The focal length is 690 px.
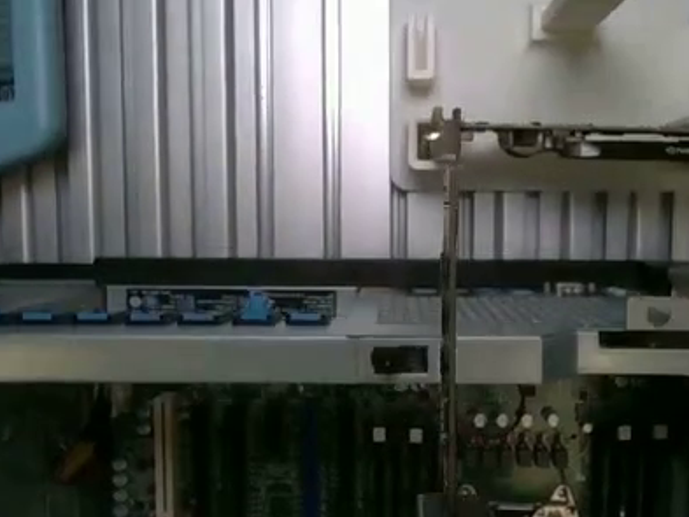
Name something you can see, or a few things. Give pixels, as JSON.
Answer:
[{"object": "ram", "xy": [449, 321]}]

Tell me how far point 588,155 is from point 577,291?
3.16 inches

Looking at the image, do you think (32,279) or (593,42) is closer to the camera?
(593,42)

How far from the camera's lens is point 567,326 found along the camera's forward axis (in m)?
0.26

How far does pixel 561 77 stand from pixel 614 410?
0.635 feet

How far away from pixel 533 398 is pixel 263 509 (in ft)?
0.55

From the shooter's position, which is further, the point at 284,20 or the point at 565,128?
the point at 284,20

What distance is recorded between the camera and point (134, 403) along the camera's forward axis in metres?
0.40

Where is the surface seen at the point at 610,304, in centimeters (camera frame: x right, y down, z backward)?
(12.5, 2.1, -31.5)

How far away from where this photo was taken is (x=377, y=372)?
0.24 m

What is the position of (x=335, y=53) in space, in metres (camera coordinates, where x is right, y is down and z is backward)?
(-0.004, -0.119, -0.401)

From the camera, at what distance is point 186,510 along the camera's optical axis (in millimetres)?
405

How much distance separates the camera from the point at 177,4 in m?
0.41

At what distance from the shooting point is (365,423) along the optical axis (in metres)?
0.40

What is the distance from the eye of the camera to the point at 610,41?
1.255ft

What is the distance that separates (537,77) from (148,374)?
0.27m

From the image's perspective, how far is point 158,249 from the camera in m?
0.41
